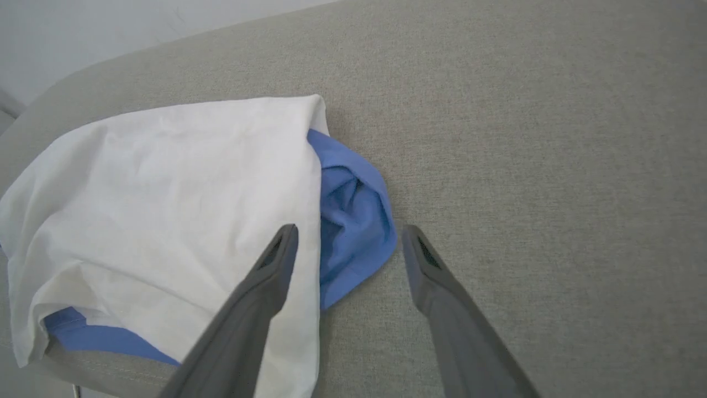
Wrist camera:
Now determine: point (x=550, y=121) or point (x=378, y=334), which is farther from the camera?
point (x=550, y=121)
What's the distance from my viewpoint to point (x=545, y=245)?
15cm
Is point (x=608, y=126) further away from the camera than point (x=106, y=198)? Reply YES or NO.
NO
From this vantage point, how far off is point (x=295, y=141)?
18cm
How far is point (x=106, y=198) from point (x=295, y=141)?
16cm
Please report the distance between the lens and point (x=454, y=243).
16cm
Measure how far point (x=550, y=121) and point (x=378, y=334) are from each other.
19cm
